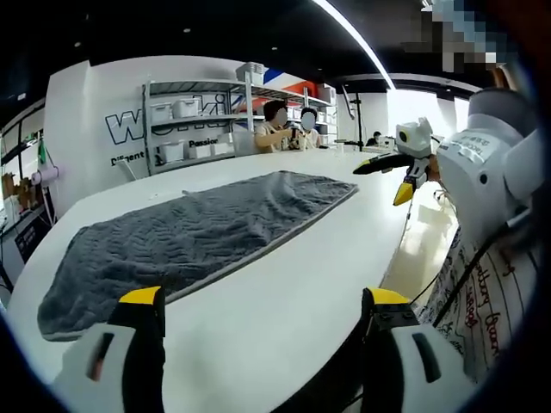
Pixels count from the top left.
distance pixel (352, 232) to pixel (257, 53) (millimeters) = 3900
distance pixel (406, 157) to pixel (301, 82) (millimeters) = 5128
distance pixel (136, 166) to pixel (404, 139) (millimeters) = 2879
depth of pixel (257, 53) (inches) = 103.5
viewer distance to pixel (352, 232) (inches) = 9.9
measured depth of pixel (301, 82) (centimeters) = 412.1
